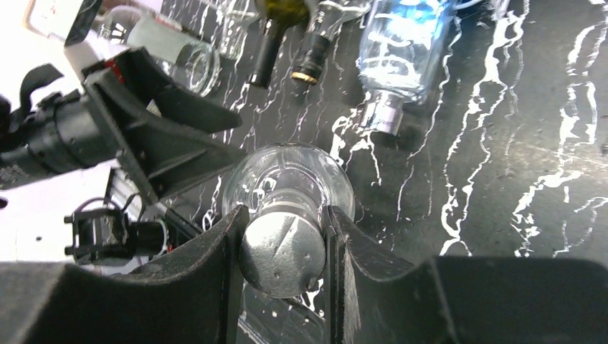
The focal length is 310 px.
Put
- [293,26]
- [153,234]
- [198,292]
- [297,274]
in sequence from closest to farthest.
1. [198,292]
2. [297,274]
3. [293,26]
4. [153,234]

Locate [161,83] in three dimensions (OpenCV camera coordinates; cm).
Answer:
(-14.1, -9.1, 30.5)

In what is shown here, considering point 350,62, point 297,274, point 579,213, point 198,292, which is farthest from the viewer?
point 350,62

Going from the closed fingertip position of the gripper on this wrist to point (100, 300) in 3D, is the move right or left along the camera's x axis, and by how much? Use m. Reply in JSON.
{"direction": "left", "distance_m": 0.018}

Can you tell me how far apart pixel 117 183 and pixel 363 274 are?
827 mm

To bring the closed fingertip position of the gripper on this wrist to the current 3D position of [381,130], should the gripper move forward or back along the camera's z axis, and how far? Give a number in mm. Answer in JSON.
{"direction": "forward", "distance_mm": 108}

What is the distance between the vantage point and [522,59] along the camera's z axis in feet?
0.795

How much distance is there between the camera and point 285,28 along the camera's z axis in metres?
0.367

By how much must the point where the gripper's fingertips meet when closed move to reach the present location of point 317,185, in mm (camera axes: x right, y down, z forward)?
(15, -11, 38)

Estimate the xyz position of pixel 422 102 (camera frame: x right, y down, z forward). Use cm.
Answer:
(11.0, -6.8, 28.9)

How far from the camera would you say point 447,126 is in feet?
0.898

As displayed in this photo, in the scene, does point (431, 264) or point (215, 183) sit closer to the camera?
point (431, 264)

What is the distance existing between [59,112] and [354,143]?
0.264m

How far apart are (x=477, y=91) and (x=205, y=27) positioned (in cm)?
48.0

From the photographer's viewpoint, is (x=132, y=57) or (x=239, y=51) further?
(x=239, y=51)

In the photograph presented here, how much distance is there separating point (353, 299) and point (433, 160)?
24.1 centimetres

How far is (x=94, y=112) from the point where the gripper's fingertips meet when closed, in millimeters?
161

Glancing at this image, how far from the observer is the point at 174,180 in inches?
9.78

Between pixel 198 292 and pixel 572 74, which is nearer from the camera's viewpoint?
pixel 198 292

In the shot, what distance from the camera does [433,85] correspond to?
11.23 inches

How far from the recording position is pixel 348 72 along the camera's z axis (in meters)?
0.347

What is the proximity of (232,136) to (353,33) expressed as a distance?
0.747 ft

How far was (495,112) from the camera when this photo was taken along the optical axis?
0.822 ft

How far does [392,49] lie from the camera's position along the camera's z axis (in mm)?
235

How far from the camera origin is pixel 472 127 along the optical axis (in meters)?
0.260

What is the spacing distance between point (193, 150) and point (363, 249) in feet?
0.623

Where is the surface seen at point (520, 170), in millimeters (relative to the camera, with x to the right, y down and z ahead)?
(166, -3, 236)
